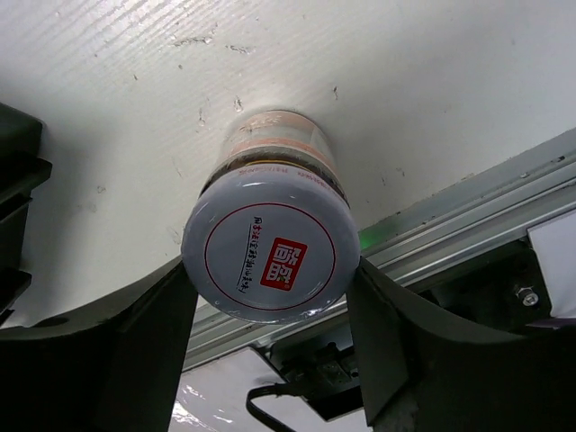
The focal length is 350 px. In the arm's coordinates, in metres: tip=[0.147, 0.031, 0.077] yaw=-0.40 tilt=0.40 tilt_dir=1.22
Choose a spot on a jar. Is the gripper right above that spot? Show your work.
Jar: at (270, 256)
Going straight down, the gripper lands at: (273, 260)
Gap right in the image ≈ 0.001 m
Gap up in the image ≈ 0.017 m
Image right, in the arm's axes = (cos(yaw), sin(yaw)) = (cos(-0.40), sin(-0.40)) = (0.921, -0.389)
Image up, in the arm's axes = (-sin(yaw), cos(yaw)) = (0.389, 0.921)
Move = gap right × image right + gap up × image up = 0.001 × (0.921, -0.389) + 0.017 × (0.389, 0.921) = (0.008, 0.015) m
Goal = tip + move = (0.147, 0.031) + (0.008, 0.015) = (0.155, 0.046) m
Distance to move = √(0.008² + 0.015²) = 0.017 m
Lined up (within 0.02 m)? 0.017 < 0.02, so yes
